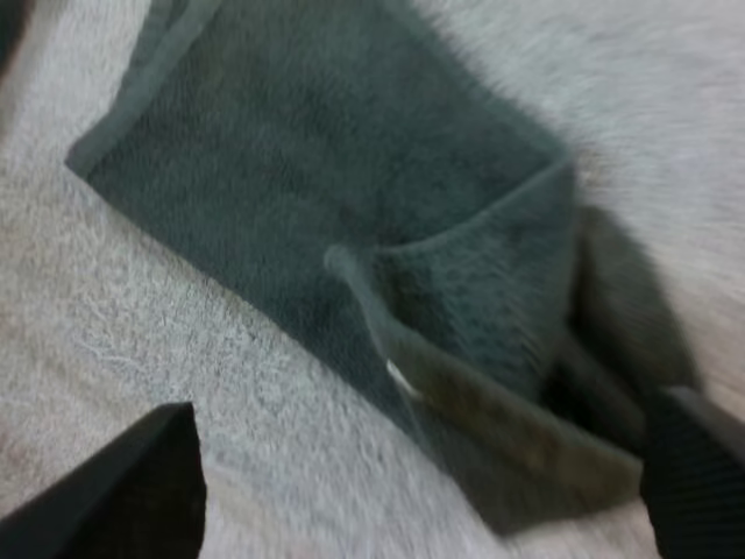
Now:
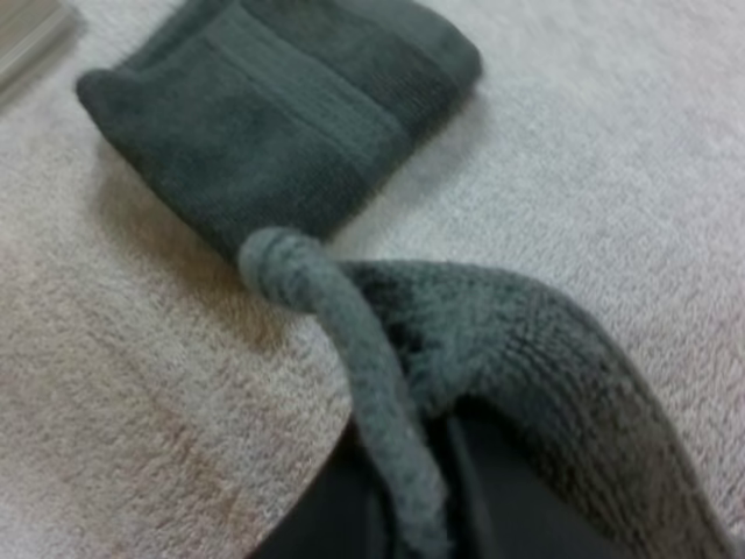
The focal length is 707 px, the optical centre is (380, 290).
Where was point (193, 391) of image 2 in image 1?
out of view
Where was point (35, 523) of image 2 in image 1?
out of view
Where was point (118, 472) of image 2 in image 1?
out of view
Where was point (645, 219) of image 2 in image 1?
out of view
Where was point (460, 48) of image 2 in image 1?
out of view
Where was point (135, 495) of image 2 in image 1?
out of view
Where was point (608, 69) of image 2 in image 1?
out of view
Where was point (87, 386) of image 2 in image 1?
out of view
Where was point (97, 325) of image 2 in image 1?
out of view
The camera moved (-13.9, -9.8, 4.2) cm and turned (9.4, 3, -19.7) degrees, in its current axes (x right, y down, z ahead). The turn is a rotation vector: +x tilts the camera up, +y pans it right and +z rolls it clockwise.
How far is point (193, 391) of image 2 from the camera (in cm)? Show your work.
Same point in image 1: out of view, so can't triangulate
Depth ≈ 30.5 cm
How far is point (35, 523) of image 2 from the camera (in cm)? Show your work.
Same point in image 1: out of view, so can't triangulate
Depth ≈ 30.0 cm
